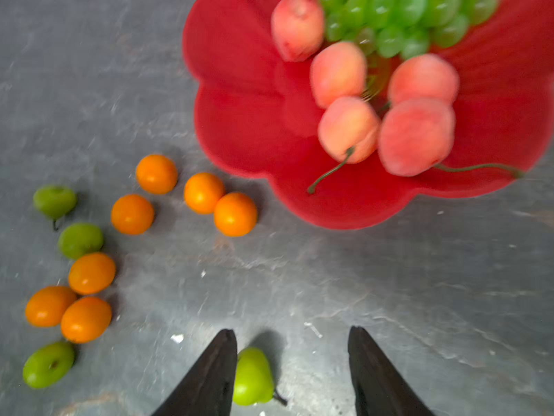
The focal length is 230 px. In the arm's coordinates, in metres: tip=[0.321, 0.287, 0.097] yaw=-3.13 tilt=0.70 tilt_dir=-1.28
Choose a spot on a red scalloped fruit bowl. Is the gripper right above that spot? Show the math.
Red scalloped fruit bowl: at (257, 113)
Where the gripper would land: (318, 302)
Error right in the picture ≈ -0.044 m
Error up in the picture ≈ 0.140 m
Picture right, in the arm's axes = (cos(yaw), sin(yaw)) = (cos(-3.13), sin(-3.13)) = (-1.000, -0.012)
Picture up, in the arm's axes = (-sin(yaw), cos(yaw)) = (0.012, -1.000)
Move = error right · picture right + error up · picture up = -0.044 · (-1.000, -0.012) + 0.140 · (0.012, -1.000) = (0.046, -0.139) m
New position = tip + move = (0.321, 0.287) + (0.046, -0.139) = (0.367, 0.148) m
Length of the move = √(0.046² + (-0.139)²) = 0.146 m
Lined up (within 0.02 m)? 0.146 ≥ 0.02, so no
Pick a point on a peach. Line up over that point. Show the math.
Peach: at (296, 18)
Where the gripper would land: (318, 302)
Error right in the picture ≈ -0.007 m
Error up in the picture ≈ 0.193 m
Picture right, in the arm's axes = (cos(yaw), sin(yaw)) = (cos(-3.13), sin(-3.13)) = (-1.000, -0.012)
Picture up, in the arm's axes = (-sin(yaw), cos(yaw)) = (0.012, -1.000)
Move = error right · picture right + error up · picture up = -0.007 · (-1.000, -0.012) + 0.193 · (0.012, -1.000) = (0.009, -0.193) m
New position = tip + move = (0.321, 0.287) + (0.009, -0.193) = (0.330, 0.094) m
Length of the move = √(0.009² + (-0.193)²) = 0.193 m
Lined up before the move (within 0.02 m)? 0.193 ≥ 0.02, so no
